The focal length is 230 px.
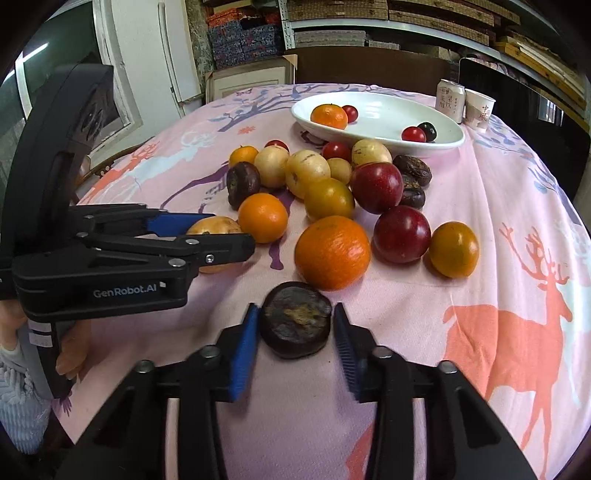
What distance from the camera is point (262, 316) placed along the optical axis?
11.3 centimetres

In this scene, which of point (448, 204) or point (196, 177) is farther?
point (196, 177)

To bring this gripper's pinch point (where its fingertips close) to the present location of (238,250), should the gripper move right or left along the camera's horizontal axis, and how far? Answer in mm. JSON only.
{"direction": "left", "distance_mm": 37}

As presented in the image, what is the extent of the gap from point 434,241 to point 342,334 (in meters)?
0.09

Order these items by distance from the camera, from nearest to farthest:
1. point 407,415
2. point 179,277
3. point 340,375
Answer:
point 407,415, point 179,277, point 340,375

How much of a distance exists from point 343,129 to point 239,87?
1281 millimetres

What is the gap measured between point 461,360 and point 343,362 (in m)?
0.07

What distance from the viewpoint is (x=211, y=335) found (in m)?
0.13

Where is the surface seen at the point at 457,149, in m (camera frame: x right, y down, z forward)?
(0.238, -0.153, 0.251)

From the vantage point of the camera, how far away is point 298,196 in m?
0.19

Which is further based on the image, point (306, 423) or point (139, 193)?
point (139, 193)

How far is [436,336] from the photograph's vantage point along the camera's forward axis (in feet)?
0.35

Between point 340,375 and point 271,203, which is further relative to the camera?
point 271,203

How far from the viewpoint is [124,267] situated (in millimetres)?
69

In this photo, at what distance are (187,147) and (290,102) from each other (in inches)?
9.85

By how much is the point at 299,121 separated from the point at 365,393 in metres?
0.28

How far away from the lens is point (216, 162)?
276 mm

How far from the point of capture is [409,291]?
0.431 feet

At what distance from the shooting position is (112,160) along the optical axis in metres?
0.77

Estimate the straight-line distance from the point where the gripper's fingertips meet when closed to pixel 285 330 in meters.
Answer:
0.02

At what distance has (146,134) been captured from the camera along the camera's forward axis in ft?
3.32

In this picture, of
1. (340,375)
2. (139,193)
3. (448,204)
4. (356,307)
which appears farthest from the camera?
(139,193)

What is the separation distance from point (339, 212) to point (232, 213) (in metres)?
0.10

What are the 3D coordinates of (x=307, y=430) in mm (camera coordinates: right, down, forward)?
(5, 87, 86)

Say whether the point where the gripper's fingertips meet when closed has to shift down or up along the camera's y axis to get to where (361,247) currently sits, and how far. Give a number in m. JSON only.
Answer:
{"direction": "up", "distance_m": 0.039}

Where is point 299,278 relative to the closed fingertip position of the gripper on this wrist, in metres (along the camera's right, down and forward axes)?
(0.001, -0.019, 0.020)

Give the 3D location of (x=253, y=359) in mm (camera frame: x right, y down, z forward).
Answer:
(-24, 60, 115)
